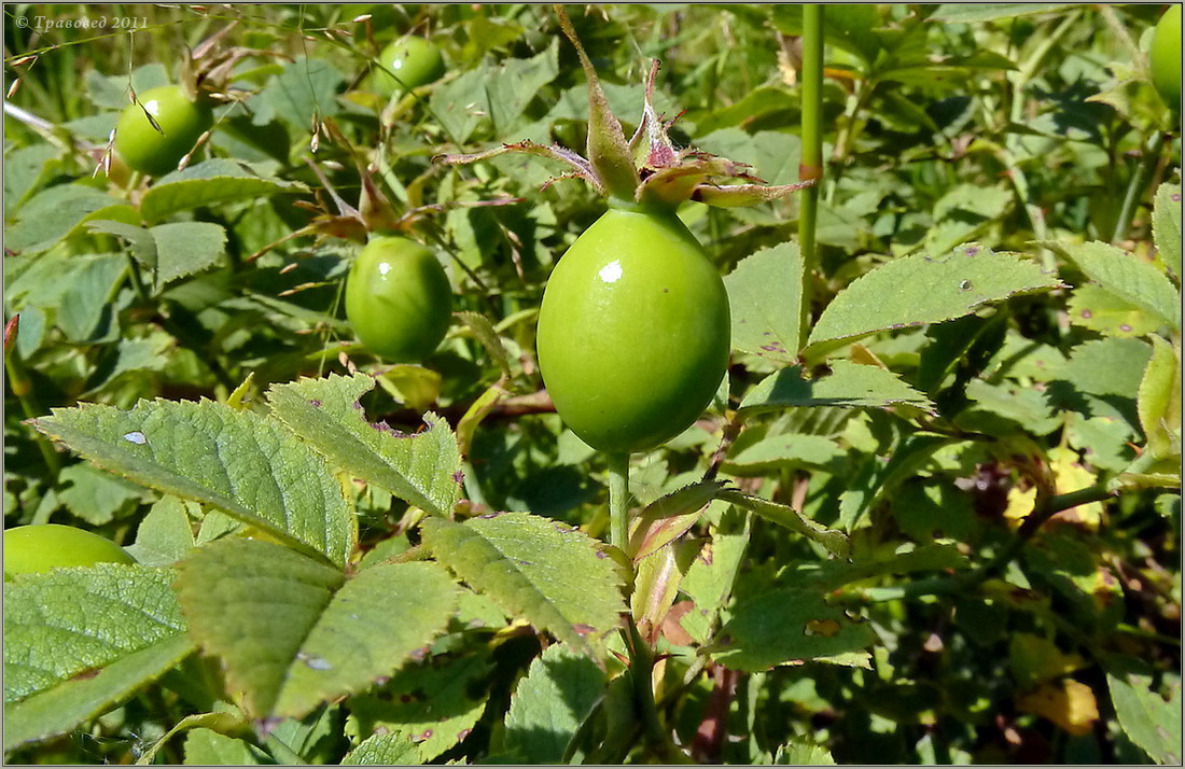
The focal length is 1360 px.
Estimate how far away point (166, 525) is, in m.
0.14
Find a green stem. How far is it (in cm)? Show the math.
Position in the image: (1000, 557)
Opposite edges: (858, 600), (1110, 491)
Span in the image = √((1110 − 858)² + (600 − 491)²) = 275 px
Actual span ≈ 3.1 cm
Distance from the camera = focal length × actual span ÷ span in the image = 1360 × 3.1 ÷ 275 = 15.3 cm
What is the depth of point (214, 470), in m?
0.12
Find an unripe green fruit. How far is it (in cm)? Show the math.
Position in the image: (632, 332)
Opposite edges: (621, 450), (644, 213)
Span in the image = √((644 − 621)² + (450 − 213)²) = 238 px
Actual span ≈ 2.0 cm
Distance from the camera = focal length × actual span ÷ span in the image = 1360 × 2.0 ÷ 238 = 11.4 cm
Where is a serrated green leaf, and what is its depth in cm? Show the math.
Position in the image: (215, 465)
Opposite edges: (55, 409), (353, 520)
Span in the image = √((353 − 55)² + (520 − 409)²) = 318 px
Actual span ≈ 2.8 cm
Distance from the camera = focal length × actual span ÷ span in the image = 1360 × 2.8 ÷ 318 = 12.0 cm
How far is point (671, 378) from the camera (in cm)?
11.4
